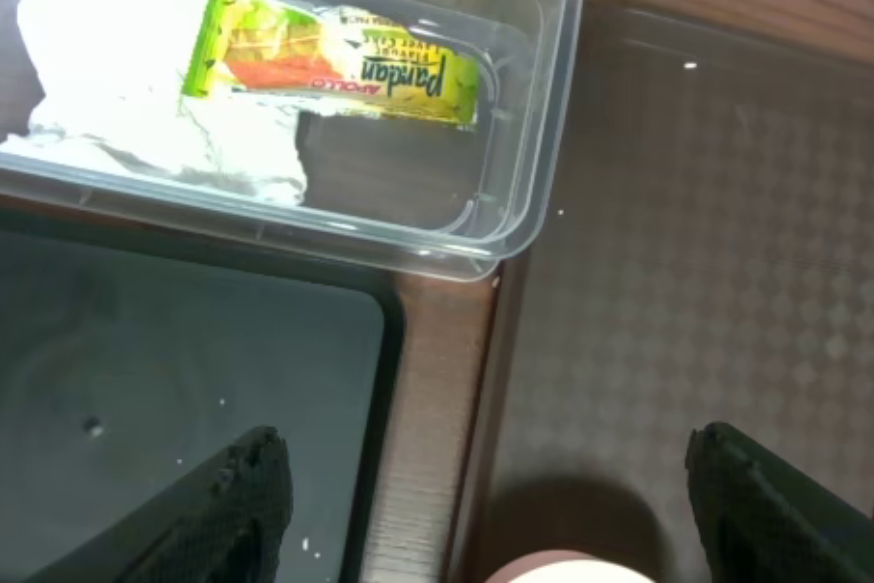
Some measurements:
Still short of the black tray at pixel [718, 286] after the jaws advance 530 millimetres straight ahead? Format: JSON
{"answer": false}
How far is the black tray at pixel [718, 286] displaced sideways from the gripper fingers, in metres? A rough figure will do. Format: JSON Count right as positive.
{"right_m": 0.13}
